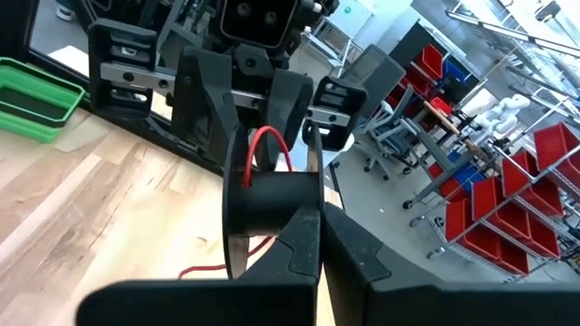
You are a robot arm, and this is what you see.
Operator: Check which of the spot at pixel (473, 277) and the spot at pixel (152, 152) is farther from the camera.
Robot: spot at pixel (473, 277)
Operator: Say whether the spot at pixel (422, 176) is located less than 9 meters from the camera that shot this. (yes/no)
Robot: yes
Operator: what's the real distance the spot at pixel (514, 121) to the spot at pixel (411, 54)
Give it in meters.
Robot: 1.75
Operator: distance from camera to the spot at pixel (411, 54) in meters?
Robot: 4.20
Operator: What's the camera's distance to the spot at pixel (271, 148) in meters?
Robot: 0.16
